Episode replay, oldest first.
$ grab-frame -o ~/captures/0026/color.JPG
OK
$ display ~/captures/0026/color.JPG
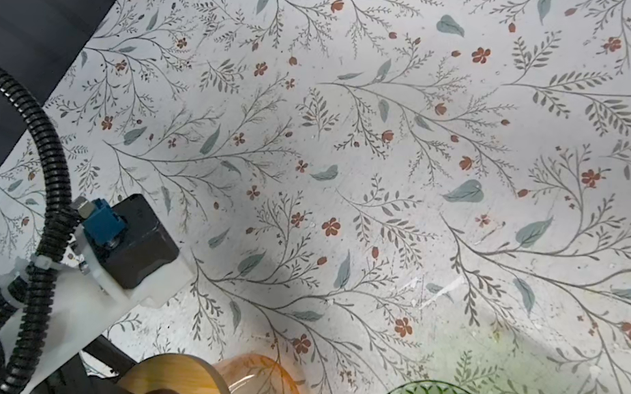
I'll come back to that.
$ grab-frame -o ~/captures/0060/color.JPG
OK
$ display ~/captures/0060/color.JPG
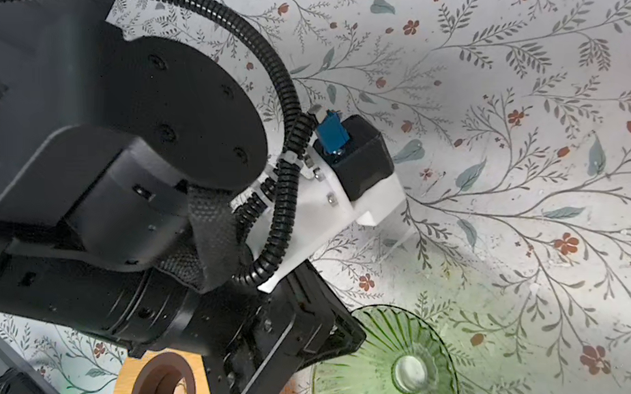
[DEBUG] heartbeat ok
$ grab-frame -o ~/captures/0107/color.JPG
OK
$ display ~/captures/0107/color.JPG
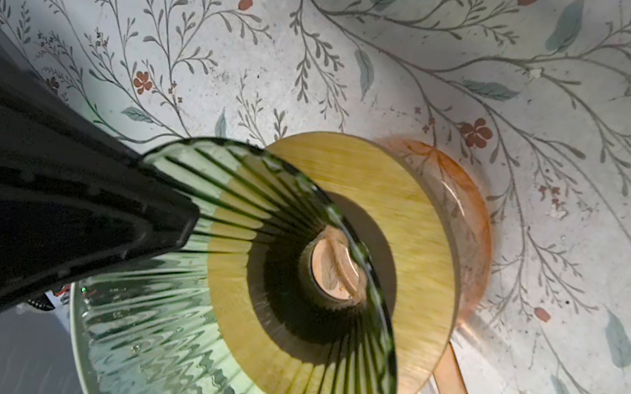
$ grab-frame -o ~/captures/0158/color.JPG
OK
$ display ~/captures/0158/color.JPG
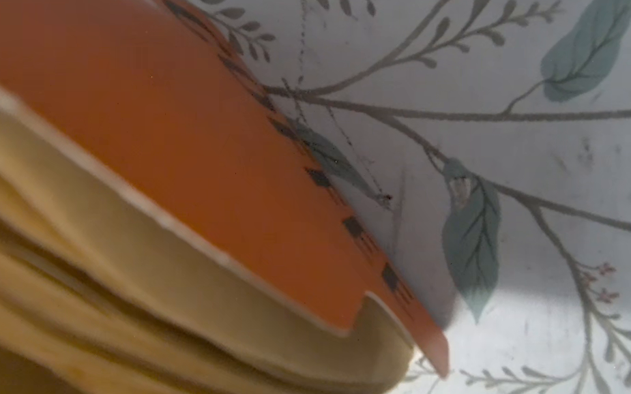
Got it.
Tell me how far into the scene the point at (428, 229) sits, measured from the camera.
~4.8 inches.
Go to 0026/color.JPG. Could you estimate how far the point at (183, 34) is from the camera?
~22.9 inches.
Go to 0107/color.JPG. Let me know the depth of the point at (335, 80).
~10.6 inches.
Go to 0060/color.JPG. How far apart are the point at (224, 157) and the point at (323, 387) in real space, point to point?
~7.9 inches.
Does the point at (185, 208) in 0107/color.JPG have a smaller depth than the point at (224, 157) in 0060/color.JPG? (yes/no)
Yes.
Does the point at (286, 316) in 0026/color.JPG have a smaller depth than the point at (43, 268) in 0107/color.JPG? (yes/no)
No.
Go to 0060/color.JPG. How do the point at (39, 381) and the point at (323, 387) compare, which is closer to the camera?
The point at (323, 387).
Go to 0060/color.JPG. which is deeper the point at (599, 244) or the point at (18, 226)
The point at (599, 244).
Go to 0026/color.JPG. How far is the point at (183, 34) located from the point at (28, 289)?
~17.2 inches.
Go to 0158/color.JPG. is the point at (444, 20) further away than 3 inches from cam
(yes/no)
Yes.
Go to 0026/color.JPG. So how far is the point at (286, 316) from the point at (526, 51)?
~12.0 inches.
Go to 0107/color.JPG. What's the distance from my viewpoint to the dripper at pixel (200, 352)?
~6.3 inches.
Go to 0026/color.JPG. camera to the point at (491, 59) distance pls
~15.6 inches.
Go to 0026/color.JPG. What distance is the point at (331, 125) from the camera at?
~17.6 inches.
